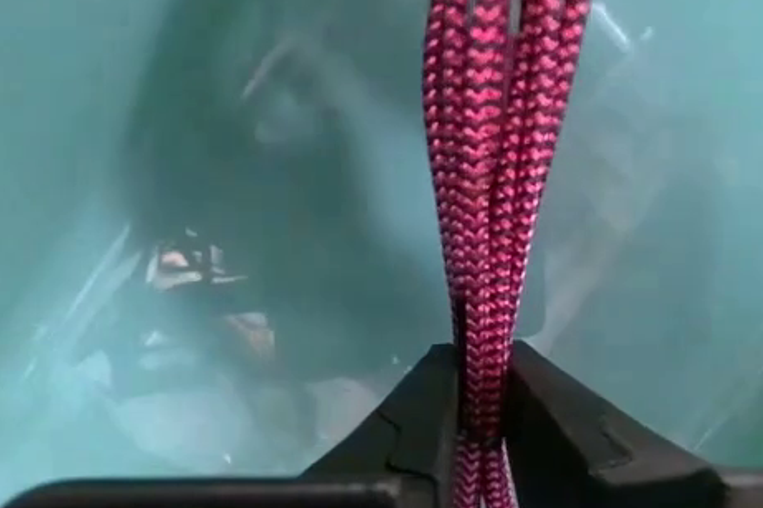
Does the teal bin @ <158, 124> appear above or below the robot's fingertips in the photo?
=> Above
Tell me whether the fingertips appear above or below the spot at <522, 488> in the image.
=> Above
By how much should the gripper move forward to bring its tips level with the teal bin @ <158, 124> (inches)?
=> 0.4 inches
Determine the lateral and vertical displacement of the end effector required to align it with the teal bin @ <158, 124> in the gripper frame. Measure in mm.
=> Left by 63 millimeters, up by 46 millimeters
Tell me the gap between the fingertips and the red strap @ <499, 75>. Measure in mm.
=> 56 millimeters
